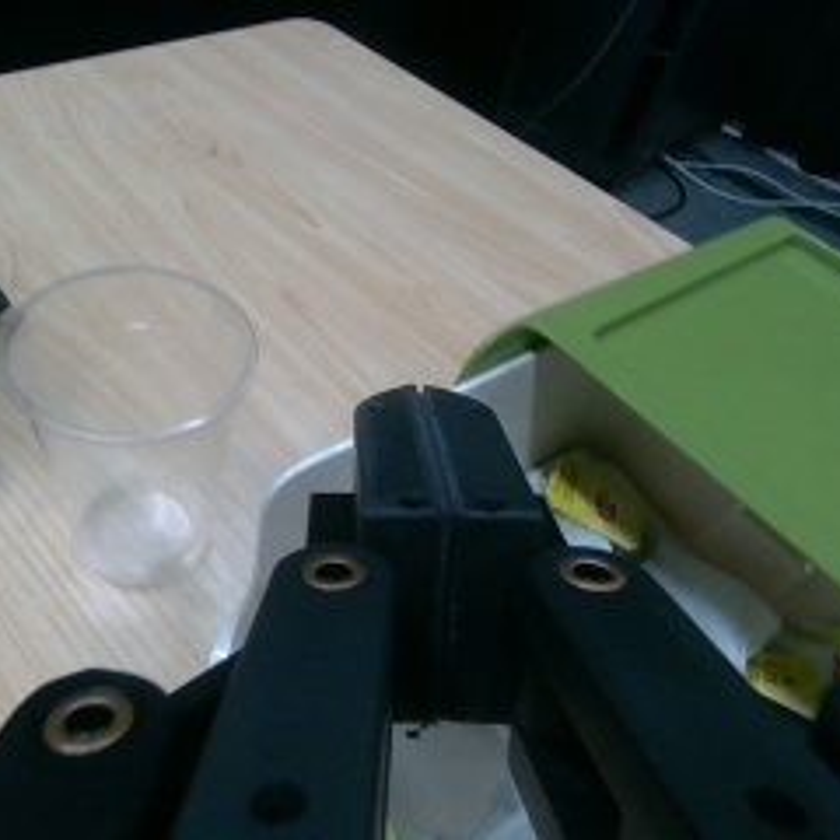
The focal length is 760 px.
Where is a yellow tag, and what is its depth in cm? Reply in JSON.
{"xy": [593, 495], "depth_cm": 23.4}
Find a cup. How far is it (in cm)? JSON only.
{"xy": [127, 355], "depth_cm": 25.2}
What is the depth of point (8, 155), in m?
0.431
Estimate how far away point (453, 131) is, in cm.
52.7
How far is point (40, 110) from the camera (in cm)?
46.9
